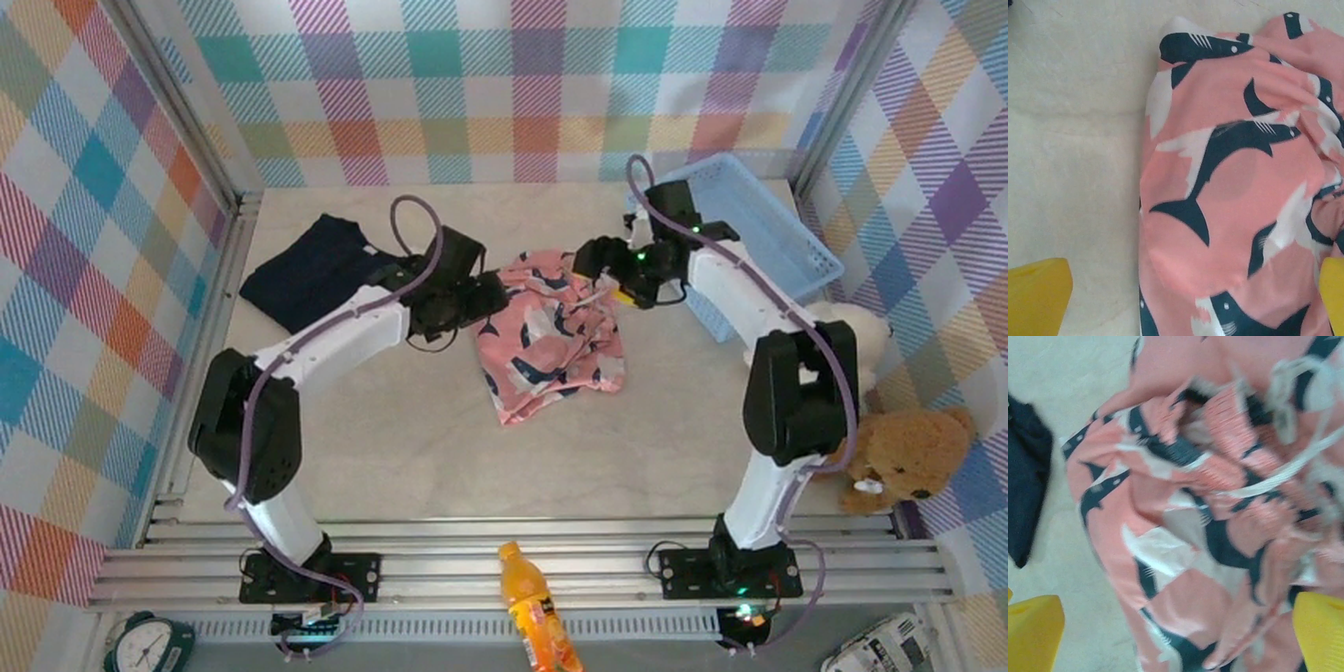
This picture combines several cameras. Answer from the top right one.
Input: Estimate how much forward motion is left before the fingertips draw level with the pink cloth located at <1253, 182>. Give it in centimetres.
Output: Around 8.8 centimetres to go.
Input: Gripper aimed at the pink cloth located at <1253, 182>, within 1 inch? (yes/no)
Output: No.
